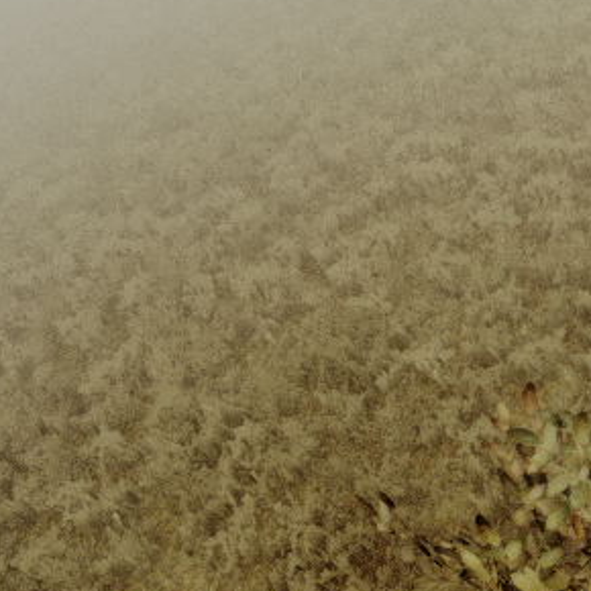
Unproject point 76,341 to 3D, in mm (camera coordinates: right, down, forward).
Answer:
(-2639, 504, 8236)

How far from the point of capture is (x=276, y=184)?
31.2 feet

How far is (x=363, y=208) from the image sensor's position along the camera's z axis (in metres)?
8.34

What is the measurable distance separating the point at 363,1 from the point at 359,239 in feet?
28.4

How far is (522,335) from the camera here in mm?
6118

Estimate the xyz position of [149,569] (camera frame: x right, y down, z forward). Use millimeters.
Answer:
(-1221, 2301, 5951)

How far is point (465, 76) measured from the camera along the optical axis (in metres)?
9.88

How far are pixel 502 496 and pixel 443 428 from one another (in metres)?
0.95

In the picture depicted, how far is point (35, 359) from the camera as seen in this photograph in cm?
868

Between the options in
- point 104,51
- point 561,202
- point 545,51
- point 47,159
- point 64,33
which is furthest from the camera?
point 64,33

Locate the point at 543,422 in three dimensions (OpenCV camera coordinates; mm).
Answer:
(970, 482, 2542)

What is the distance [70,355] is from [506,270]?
5695mm

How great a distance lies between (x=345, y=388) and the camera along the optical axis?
6272 millimetres

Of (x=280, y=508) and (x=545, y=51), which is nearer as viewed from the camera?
(x=280, y=508)

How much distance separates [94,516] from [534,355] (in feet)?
14.1

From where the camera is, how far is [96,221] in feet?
35.5

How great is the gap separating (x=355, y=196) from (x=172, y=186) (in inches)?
160

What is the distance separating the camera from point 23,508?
270 inches

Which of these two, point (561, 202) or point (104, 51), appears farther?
point (104, 51)

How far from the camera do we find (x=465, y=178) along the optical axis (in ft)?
26.1

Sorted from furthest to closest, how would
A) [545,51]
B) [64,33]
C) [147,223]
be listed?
1. [64,33]
2. [147,223]
3. [545,51]

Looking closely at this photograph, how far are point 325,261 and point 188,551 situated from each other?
346 cm

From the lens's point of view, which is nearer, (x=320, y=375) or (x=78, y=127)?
(x=320, y=375)
